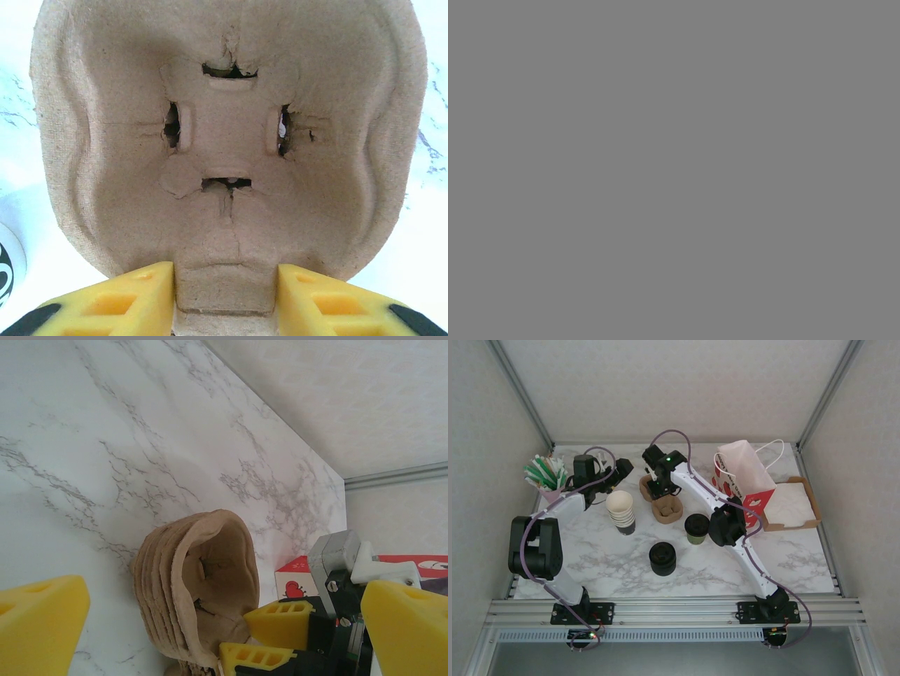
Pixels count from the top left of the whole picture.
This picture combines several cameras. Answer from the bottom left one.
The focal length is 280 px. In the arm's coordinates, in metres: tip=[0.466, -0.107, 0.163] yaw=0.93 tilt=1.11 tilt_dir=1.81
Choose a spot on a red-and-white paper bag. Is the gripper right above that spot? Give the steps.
Red-and-white paper bag: at (294, 582)
Spot straight below the gripper: (52, 580)
Error right in the picture ≈ 0.317 m
Error up in the picture ≈ -0.002 m
Picture right, in the arm's axes = (cos(yaw), sin(yaw)) = (cos(0.93), sin(0.93)) = (0.598, 0.802)
Picture up, in the arm's axes = (-sin(yaw), cos(yaw)) = (-0.802, 0.598)
Move = error right * picture right + error up * picture up = 0.317 * (0.598, 0.802) + (-0.002) * (-0.802, 0.598) = (0.191, 0.253) m
Goal = tip + move = (0.466, -0.107) + (0.191, 0.253) = (0.657, 0.146) m
Distance to move = sqrt(0.191^2 + 0.253^2) = 0.317 m
Lined up (within 0.02 m)? 0.317 >= 0.02, so no
